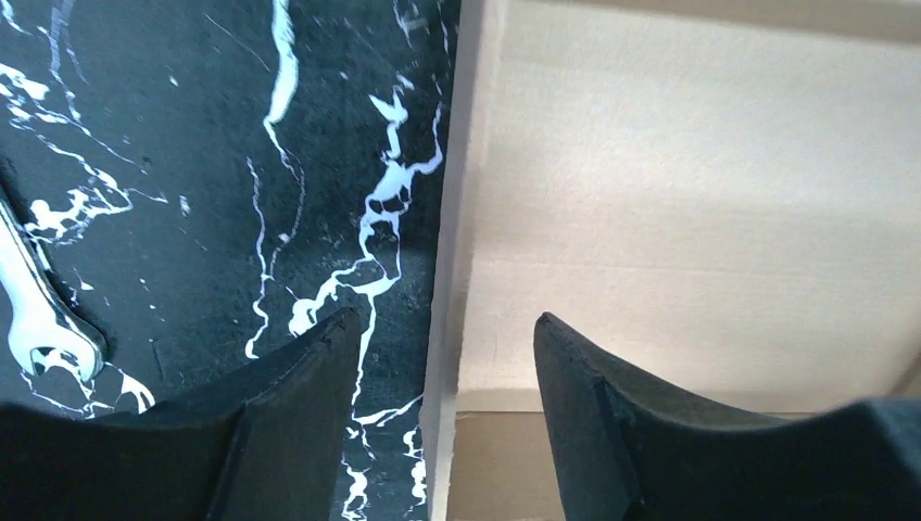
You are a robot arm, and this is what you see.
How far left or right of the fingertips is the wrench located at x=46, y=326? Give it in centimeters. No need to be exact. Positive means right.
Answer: -16
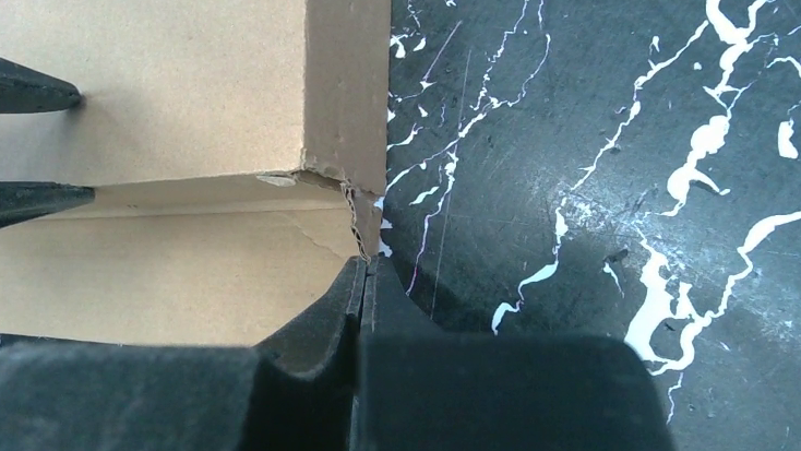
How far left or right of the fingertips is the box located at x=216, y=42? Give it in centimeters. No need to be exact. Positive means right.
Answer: -4
